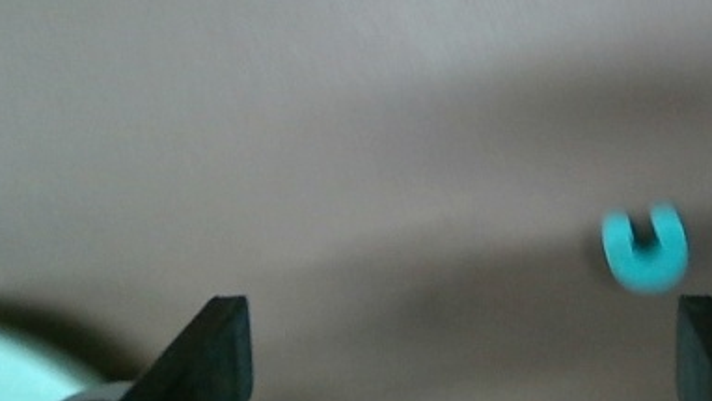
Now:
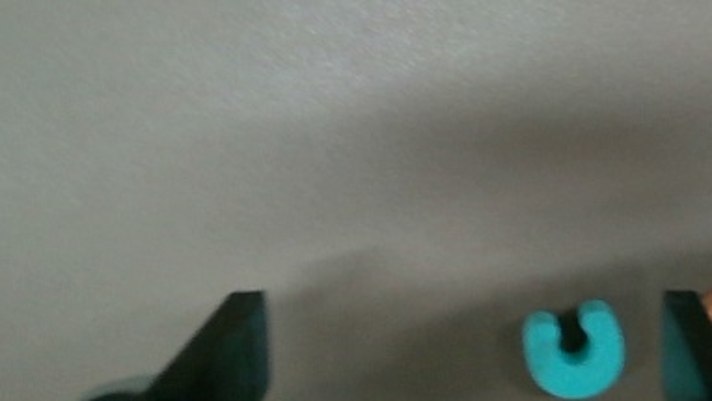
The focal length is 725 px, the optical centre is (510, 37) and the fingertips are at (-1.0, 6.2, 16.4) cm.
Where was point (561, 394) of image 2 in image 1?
[635, 289]
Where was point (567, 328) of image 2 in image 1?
[638, 229]
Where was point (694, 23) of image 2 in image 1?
out of view
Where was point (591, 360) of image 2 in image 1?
[660, 260]
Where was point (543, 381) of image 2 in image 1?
[619, 276]
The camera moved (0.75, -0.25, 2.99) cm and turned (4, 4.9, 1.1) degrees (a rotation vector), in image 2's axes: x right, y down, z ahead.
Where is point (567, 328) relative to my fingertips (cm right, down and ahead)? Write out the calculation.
Match in image 1: (638, 229)
Lens distortion: small
Without the rotation = (638, 229) rotated by (-4, -4.9, -1.1) degrees = (581, 280)
Parallax in y = 280 − 328 = -48 px
Pixels from centre = 280 − 37 = 243 px
Depth = (focal length × move down − pixels from centre × move ahead) ÷ parallax = (725 × (-0.25) − 243 × 2.99) ÷ (-48) = (-181.25 − 726.57) ÷ (-48) = -907.82 ÷ (-48) = 18.9 cm
Right of the camera = (x − centre x) × depth ÷ focal length = (567 − 510) × 18.9 ÷ 725 = 1.5 cm
Down from the camera = (y − centre y) × depth ÷ focal length = (328 − 37) × 18.9 ÷ 725 = 7.6 cm
Offset = (right, down, depth) − fingertips = (1.5, 7.6, 18.9) − (-1.0, 6.2, 16.4) = (2.5, 1.4, 2.5) cm
Would closing now pinch that exact spot? no
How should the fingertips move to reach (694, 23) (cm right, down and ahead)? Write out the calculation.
Match in image 1: out of view, so can't triangulate
Estimated depth ≈ 19.4 cm
Right of the camera = (x − centre x) × depth ÷ focal length = (694 − 510) × 19.4 ÷ 725 = 4.9 cm
Down from the camera = (y − centre y) × depth ÷ focal length = (23 − 37) × 19.4 ÷ 725 = -0.4 cm
Offset = (right, down, depth) − fingertips = (4.9, -0.4, 19.4) − (-1.0, 6.2, 16.4) = (5.9, -6.6, 3.0) cm
Would closing now pinch that exact spot? no
